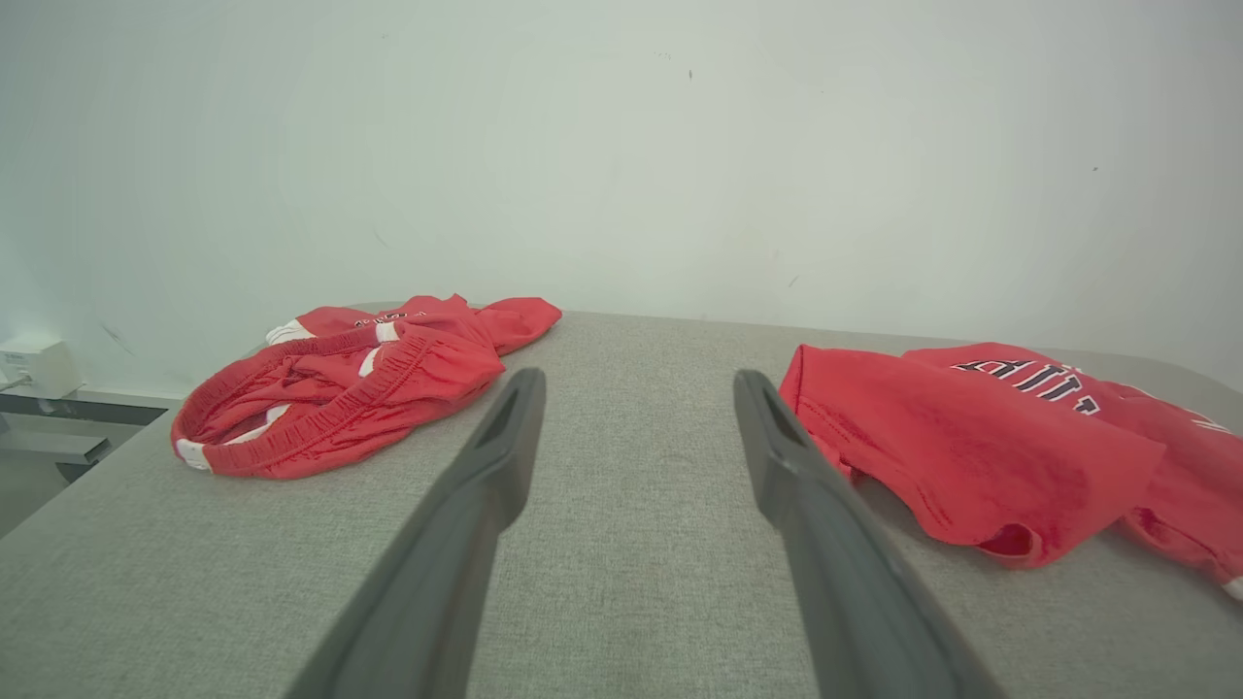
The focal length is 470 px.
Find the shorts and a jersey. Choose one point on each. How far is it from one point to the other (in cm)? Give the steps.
Shorts: pixel (350, 379), depth ≈ 30.9 cm
Jersey: pixel (971, 437), depth ≈ 27.2 cm
Offset in the image plane ≈ 38.7 cm
Depth offset = 30.9 − 27.2 = 3.7 cm
Total distance = √(offset in the image plane² + depth offset²) = √(38.7² + 3.7²) = 38.9 cm
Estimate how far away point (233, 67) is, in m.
0.56
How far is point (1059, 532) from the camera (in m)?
0.24
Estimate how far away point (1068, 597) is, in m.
0.23
